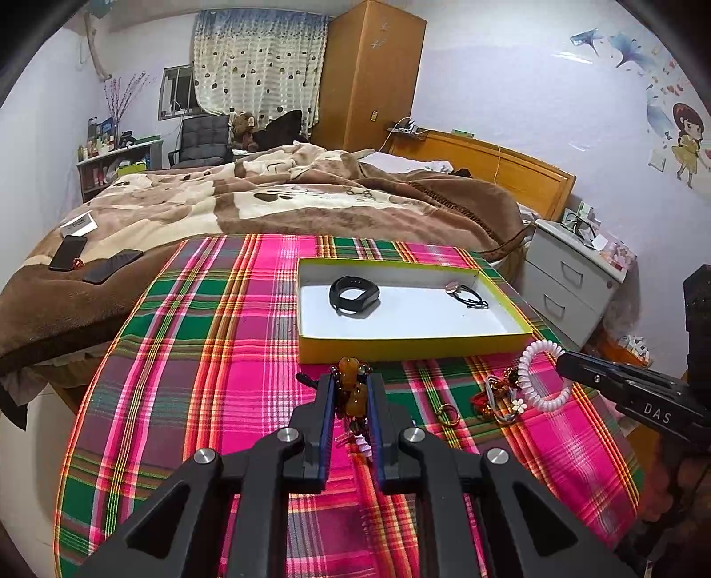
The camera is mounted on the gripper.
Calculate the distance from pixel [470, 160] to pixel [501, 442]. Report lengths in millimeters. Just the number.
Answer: 1683
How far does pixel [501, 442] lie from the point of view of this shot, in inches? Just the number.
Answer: 8.0
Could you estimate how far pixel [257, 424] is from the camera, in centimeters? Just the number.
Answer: 19.4
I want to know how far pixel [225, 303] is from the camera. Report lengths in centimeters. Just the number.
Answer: 30.2
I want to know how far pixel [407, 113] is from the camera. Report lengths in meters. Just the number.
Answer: 1.805
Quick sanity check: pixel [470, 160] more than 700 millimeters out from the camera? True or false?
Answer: true
